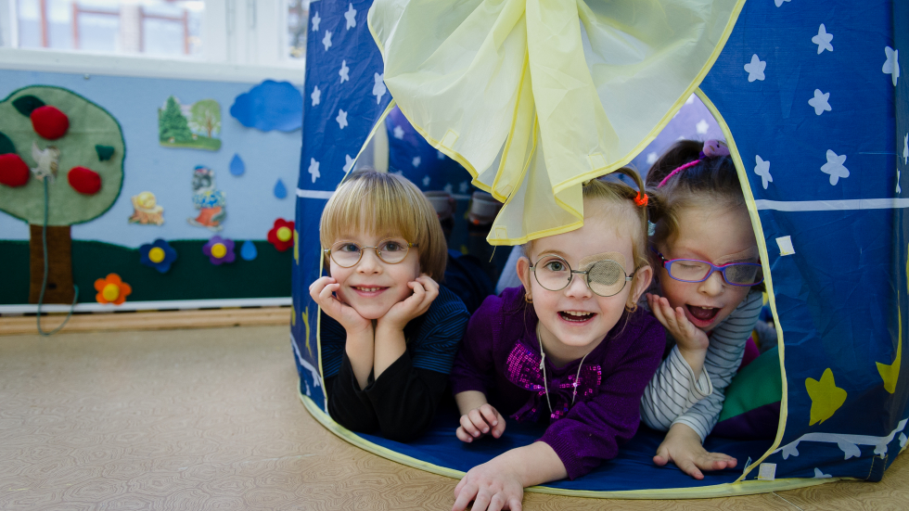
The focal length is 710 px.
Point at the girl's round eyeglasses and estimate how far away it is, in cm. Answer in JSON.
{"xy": [593, 274], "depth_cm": 78.6}
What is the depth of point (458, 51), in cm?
79.0
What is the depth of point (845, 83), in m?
0.763
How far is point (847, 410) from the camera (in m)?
0.797
